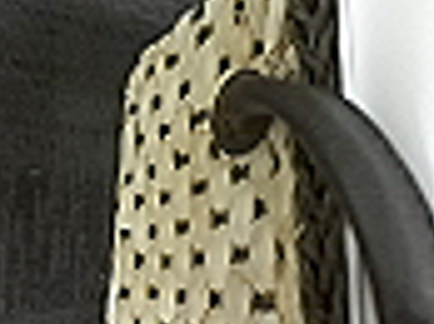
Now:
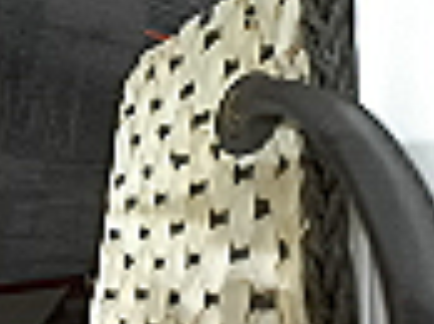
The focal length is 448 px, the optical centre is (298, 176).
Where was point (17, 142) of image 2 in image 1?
[40, 290]
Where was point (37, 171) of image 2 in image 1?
[70, 321]
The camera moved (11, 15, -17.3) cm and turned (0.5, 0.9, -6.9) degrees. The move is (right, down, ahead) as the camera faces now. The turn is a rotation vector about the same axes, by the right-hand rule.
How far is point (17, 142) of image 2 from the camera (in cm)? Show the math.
In image 1: (40, 290)
Lens distortion: small
Corrected for the turn = (40, 290) rotated by (-0.5, -0.9, 6.9) degrees = (18, 263)
Shift in y = 263 − 142 = 121 px
Pixels from centre = 263 − 176 = 87 px
Depth = (focal length × move down − pixels from centre × move ahead) / shift = (448 × 15 − 87 × (-17.3)) / 121 = (6720 − (-1505.1)) / 121 = 8225.1 / 121 = 68.0 cm
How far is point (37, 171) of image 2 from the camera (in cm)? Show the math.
In image 1: (70, 321)
Lens distortion: small
Corrected for the turn = (70, 321) rotated by (-0.5, -0.9, 6.9) degrees = (44, 297)
Shift in y = 297 − 171 = 126 px
Pixels from centre = 297 − 176 = 121 px
Depth = (focal length × move down − pixels from centre × move ahead) / shift = (448 × 15 − 121 × (-17.3)) / 126 = (6720 − (-2093.3)) / 126 = 8813.3 / 126 = 69.9 cm
